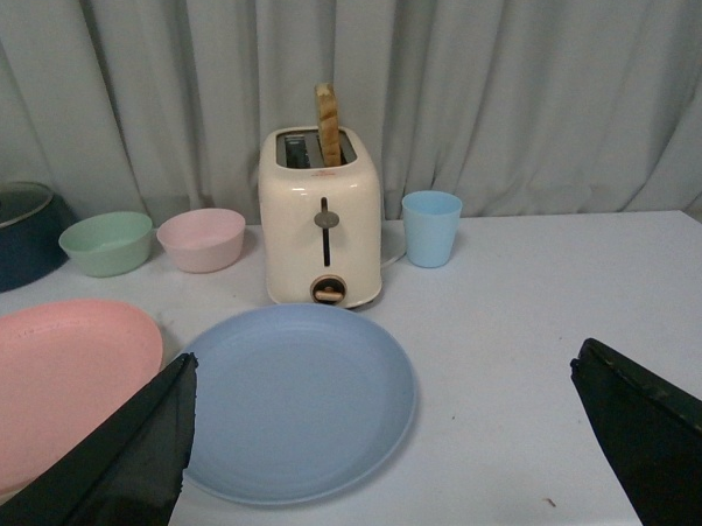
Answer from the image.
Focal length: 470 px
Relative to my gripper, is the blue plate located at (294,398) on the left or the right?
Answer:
Left.
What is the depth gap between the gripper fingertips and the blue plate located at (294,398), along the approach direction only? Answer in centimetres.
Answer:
22.7 centimetres.
